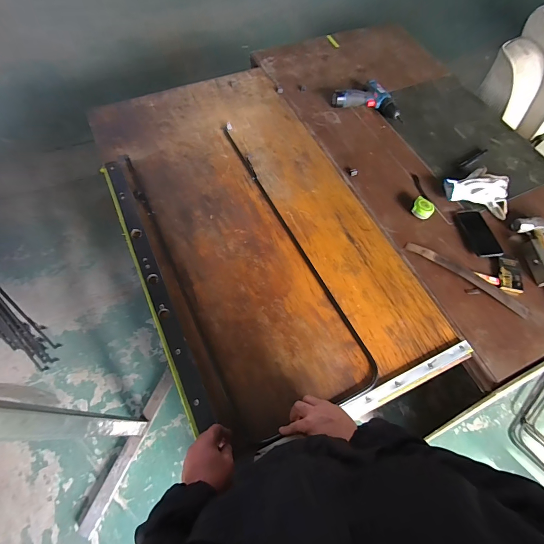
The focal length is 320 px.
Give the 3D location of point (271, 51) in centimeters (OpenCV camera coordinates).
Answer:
(-0.1, -86.9, 129.1)

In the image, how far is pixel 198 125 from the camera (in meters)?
1.05

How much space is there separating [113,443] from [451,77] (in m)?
1.97

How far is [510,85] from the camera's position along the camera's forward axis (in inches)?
47.43

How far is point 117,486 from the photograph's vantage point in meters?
1.19

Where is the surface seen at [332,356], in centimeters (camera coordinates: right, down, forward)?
(13.9, 19.5, 72.4)

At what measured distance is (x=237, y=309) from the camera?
2.520 feet

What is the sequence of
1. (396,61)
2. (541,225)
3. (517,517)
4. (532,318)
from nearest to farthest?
(517,517) → (532,318) → (541,225) → (396,61)

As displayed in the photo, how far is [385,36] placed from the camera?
1324mm

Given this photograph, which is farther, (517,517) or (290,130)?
(290,130)

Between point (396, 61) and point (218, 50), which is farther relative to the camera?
point (218, 50)

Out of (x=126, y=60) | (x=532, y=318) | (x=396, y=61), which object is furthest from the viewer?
(x=126, y=60)

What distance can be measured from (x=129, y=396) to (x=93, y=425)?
0.61m

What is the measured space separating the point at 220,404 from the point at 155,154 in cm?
76.8

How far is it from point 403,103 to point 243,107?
1.923 ft

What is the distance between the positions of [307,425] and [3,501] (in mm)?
1387

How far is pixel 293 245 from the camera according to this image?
85.7cm

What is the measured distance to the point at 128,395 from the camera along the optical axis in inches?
53.65

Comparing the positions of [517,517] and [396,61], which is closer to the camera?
[517,517]

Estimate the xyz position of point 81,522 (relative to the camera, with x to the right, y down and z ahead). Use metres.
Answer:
(-0.712, 0.934, 1.136)

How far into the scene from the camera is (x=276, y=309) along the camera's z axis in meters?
0.77

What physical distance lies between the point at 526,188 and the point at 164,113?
1195 mm

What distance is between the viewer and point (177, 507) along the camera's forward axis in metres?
0.43
